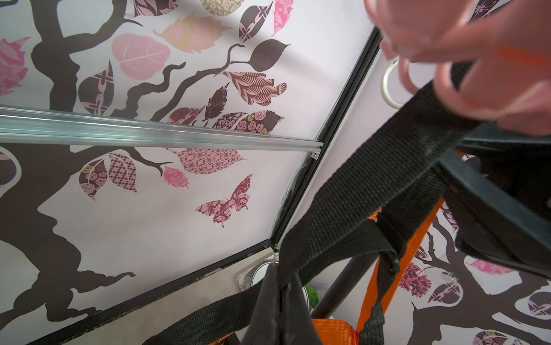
Taking depth into account, the spot at (x=62, y=73) and the spot at (x=153, y=165) are 6.8 inches apart.
Taking depth into account, the spot at (x=292, y=272) and the spot at (x=128, y=161) are 14.4 inches apart.
Taking depth into account, the spot at (x=203, y=117) and the spot at (x=256, y=258) are 21.0 inches apart.
The spot at (x=189, y=231) is at a depth of 20.3 inches.
From the lens, the spot at (x=153, y=165) is about 14.3 inches away.
The distance between the camera and the spot at (x=203, y=117) comes out to 14.7 inches.
The distance between the lens and the spot at (x=128, y=161) is 12.9 inches.
